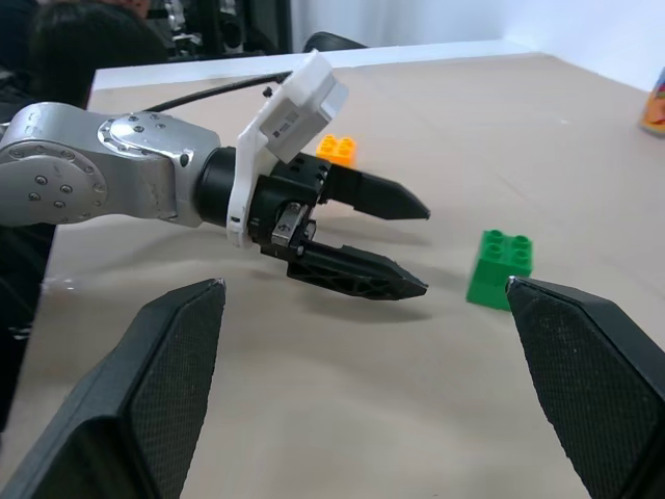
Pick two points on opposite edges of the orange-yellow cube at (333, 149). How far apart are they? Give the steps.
Real span ≈ 3.5 cm
Endpoints: (317, 148), (355, 152)
Span in pixels = √((355 − 317)² + (152 − 148)²) = 38 px
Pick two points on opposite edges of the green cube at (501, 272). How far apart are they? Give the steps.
Real span ≈ 4.6 cm
Endpoints: (492, 308), (511, 236)
Span in pixels = √((511 − 492)² + (308 − 236)²) = 74 px
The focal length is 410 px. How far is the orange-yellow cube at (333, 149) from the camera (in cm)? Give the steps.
Depth = focal length × real span / span in pixels = 410 × 3.5 / 38 = 37.8 cm
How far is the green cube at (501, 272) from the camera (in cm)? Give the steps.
Depth = focal length × real span / span in pixels = 410 × 4.6 / 74 = 25.5 cm
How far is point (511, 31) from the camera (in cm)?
81.9
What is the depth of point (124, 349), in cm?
6.6
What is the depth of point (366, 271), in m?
0.23
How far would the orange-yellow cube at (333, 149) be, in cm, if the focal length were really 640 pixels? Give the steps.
Depth = focal length × real span / span in pixels = 640 × 3.5 / 38 = 58.9 cm
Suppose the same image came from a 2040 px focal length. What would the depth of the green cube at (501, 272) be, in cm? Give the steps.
Depth = focal length × real span / span in pixels = 2040 × 4.6 / 74 = 126.8 cm
